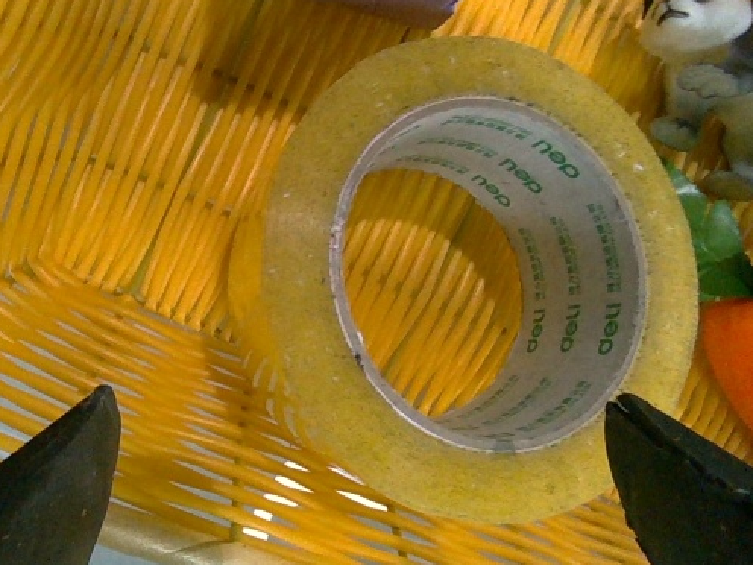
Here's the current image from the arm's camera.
[INFO] gripper advance to level with the tape at column 486, row 116: 2.8 inches.
[INFO] Aim at the tape at column 486, row 116 image vertical direction: Up.
[INFO] wrist cam up-down from the gripper's centerline to the yellow basket at column 70, row 102: 1.1 inches up.
[INFO] forward fingertip travel left to the yellow basket at column 70, row 102: 3.7 inches.
